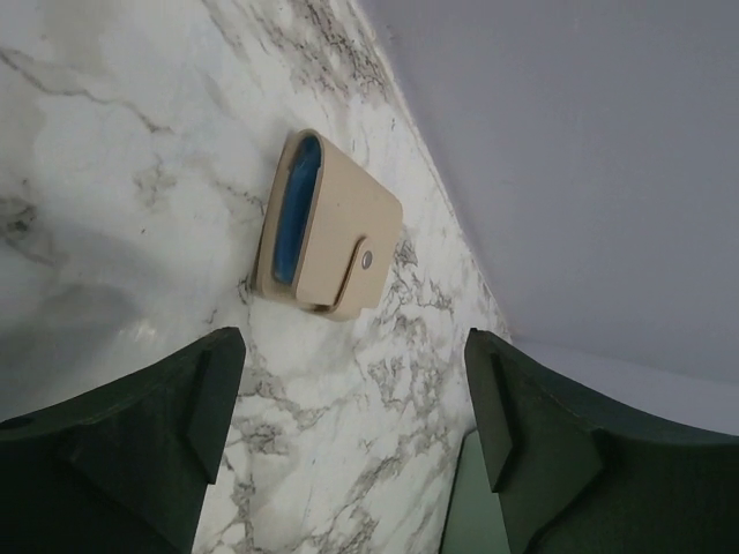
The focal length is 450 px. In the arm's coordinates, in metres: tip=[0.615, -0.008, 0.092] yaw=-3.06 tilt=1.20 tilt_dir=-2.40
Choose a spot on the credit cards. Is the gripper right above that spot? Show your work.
Credit cards: at (334, 236)
Spot straight below the gripper: (208, 312)
Gap right in the picture ≈ 0.058 m
Gap up in the picture ≈ 0.023 m
Picture right, in the arm's axes = (cos(yaw), sin(yaw)) = (cos(-3.06), sin(-3.06)) = (-0.997, -0.082)
Picture up, in the arm's axes = (-sin(yaw), cos(yaw)) = (0.082, -0.997)
Move = gap right * picture right + gap up * picture up = 0.058 * (-0.997, -0.082) + 0.023 * (0.082, -0.997) = (-0.056, -0.028) m
Target = tip + move = (0.615, -0.008) + (-0.056, -0.028) = (0.559, -0.036) m
Distance to move = sqrt((-0.056)^2 + (-0.028)^2) = 0.063 m
Lined up (within 0.02 m)? 0.063 >= 0.02, so no
